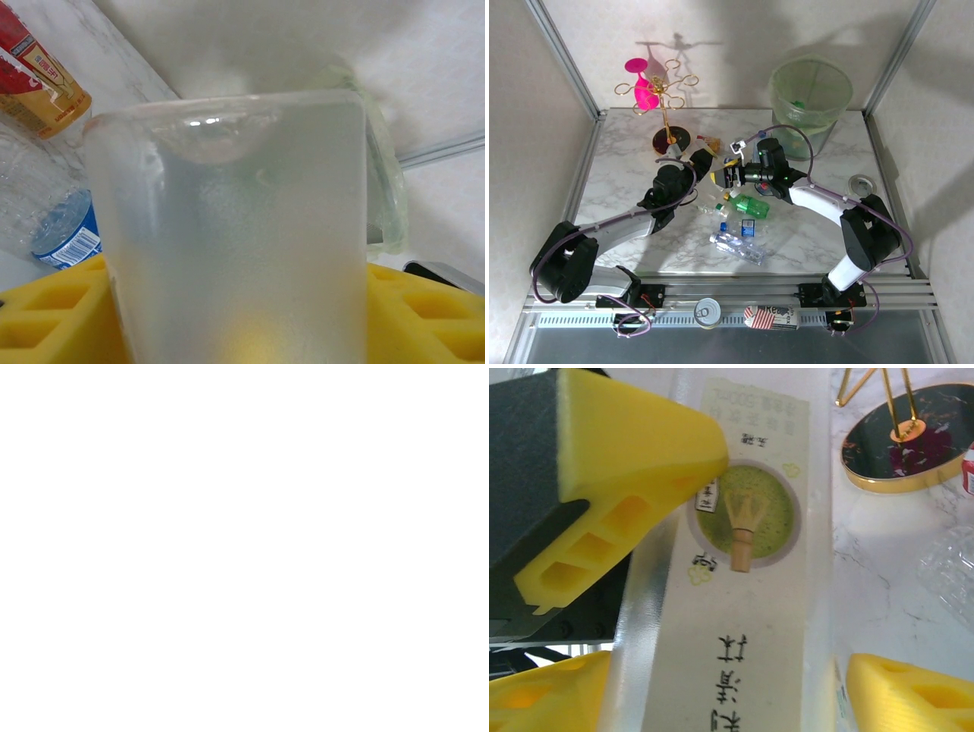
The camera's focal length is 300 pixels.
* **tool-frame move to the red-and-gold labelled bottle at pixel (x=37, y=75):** left by 15.9 cm, up by 3.2 cm, forward by 16.3 cm
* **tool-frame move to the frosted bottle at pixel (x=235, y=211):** left by 0.2 cm, up by 3.6 cm, back by 1.7 cm
